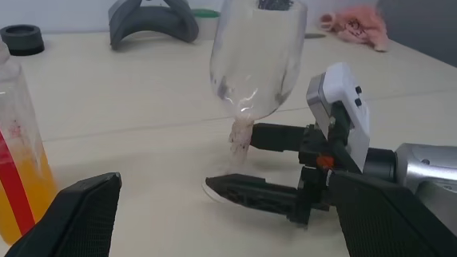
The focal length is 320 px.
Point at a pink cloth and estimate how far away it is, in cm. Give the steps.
Pixel: (358, 24)
Edge pixels: (325, 13), (386, 32)
Size in pixels = √((386 - 325)² + (32 - 13)²) = 64 px
Real size ≈ 16.4 cm
Depth = focal length · real size / size in pixels = 320 · 16.4 / 64 = 82.0 cm
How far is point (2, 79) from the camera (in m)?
0.18
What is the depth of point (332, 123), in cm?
21.0
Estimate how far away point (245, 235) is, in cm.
26.9
